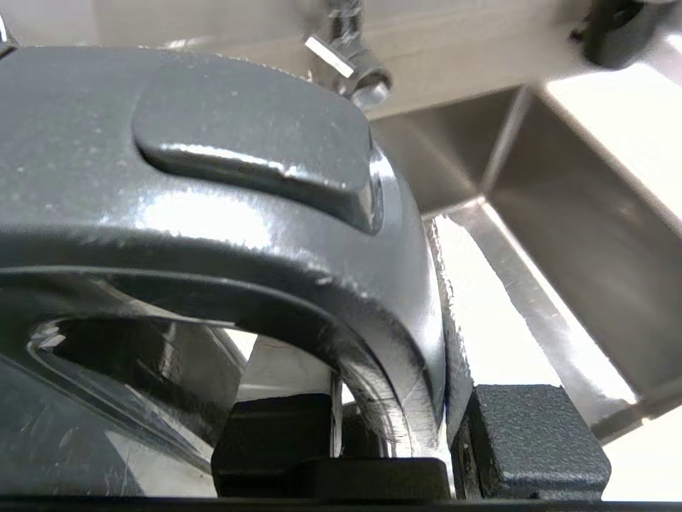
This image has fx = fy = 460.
<question>What's the range from the camera to the point at (275, 35)? Answer in centimeters.</question>
<answer>48.4 cm.</answer>
<question>I'd like the distance from the camera to the point at (504, 89). Answer in centimeters.</question>
<answer>57.9 cm.</answer>
<question>depth of the point at (621, 71)
Answer in centimeters.</question>
<answer>58.5 cm.</answer>
<question>Of the two, the point at (577, 339) and the point at (653, 365), which is closest to the camera?</question>
<answer>The point at (653, 365).</answer>
<question>Taking depth into account, what's the distance between the point at (621, 71) and the point at (275, 35)? Answer in centimeters.</question>
<answer>43.7 cm.</answer>
